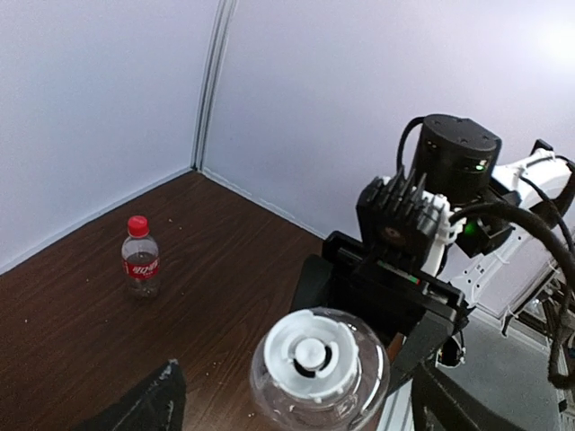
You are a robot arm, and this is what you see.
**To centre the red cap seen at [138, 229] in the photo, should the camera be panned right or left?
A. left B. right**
A

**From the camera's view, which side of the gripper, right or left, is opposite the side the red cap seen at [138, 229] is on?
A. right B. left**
A

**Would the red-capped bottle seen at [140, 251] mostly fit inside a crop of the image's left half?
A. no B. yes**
B

